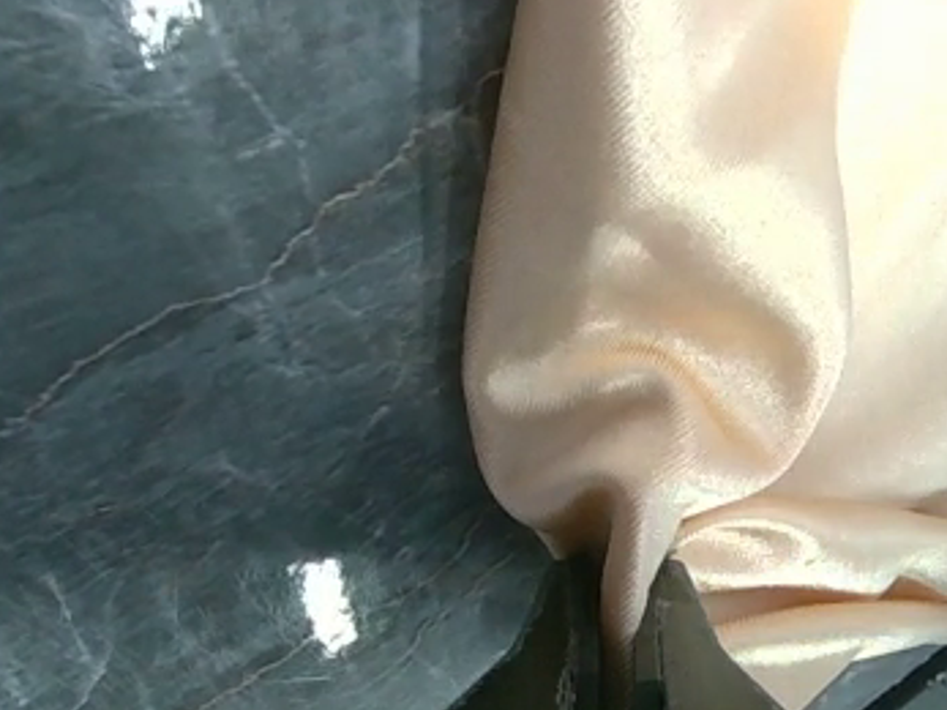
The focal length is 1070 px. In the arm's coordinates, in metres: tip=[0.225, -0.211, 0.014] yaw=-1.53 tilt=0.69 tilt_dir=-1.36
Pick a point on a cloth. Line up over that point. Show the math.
Cloth: at (926, 102)
Where the gripper would land: (583, 541)
Gap right in the image ≈ 0.063 m
Gap up in the image ≈ 0.047 m
Image right, in the arm's axes = (cos(yaw), sin(yaw)) = (cos(-1.53), sin(-1.53)) = (0.041, -0.999)
Image up, in the arm's axes = (-sin(yaw), cos(yaw)) = (0.999, 0.041)
Move = gap right × image right + gap up × image up = 0.063 × (0.041, -0.999) + 0.047 × (0.999, 0.041) = (0.050, -0.061) m
Goal = tip + move = (0.225, -0.211) + (0.050, -0.061) = (0.275, -0.272) m
Distance to move = √(0.050² + (-0.061)²) = 0.079 m
Lined up already (within 0.02 m)? 0.079 ≥ 0.02, so no
